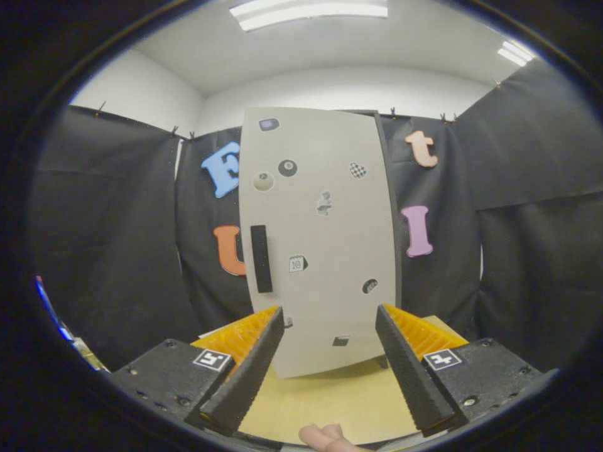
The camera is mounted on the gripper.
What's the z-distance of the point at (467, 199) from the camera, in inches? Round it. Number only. 35
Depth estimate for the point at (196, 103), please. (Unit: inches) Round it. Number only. 57
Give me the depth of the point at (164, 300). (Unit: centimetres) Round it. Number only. 79
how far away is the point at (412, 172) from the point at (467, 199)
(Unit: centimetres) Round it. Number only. 39
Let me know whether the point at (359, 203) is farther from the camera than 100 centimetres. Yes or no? no
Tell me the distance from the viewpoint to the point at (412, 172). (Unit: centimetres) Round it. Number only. 98
